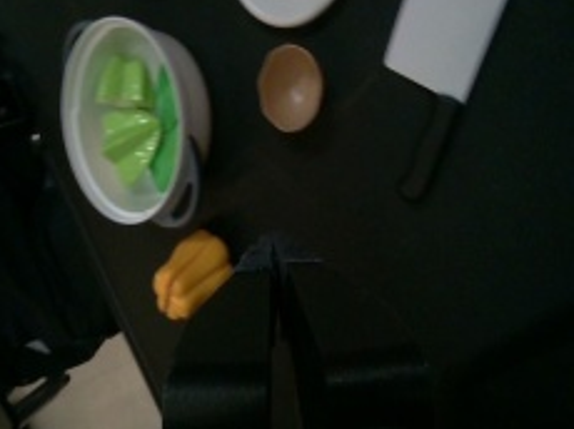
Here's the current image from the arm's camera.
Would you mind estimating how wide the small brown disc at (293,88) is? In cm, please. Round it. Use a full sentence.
The true width of the small brown disc at (293,88) is 5 centimeters.
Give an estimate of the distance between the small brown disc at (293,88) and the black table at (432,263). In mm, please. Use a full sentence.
The estimated distance from the black table at (432,263) to the small brown disc at (293,88) is 134 millimeters.
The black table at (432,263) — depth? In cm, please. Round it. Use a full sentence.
Relative to the camera, the black table at (432,263) sits at a depth of 27 centimeters.
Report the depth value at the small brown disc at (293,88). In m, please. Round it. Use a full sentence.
The distance from the camera to the small brown disc at (293,88) is 0.28 meters.
